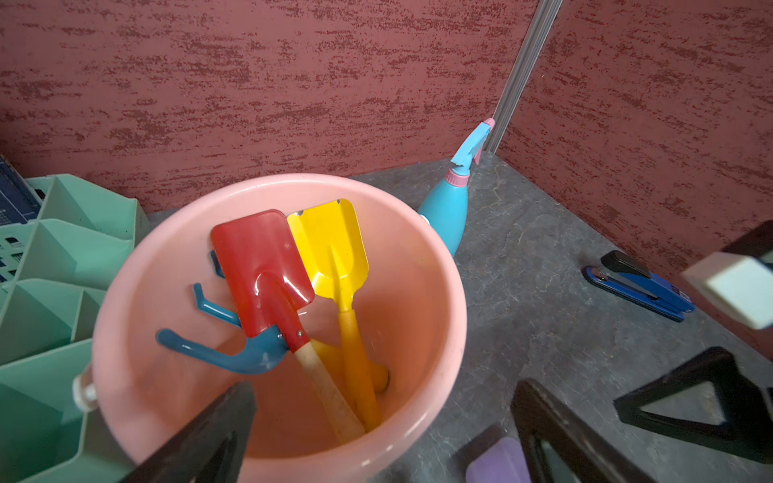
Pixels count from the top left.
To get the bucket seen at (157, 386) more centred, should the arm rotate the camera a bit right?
no

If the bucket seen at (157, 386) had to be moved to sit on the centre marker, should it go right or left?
right

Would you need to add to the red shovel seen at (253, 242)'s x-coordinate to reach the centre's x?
yes

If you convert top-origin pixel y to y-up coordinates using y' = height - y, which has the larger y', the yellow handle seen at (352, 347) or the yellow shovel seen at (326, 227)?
the yellow shovel

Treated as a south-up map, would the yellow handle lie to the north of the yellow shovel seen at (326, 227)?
yes

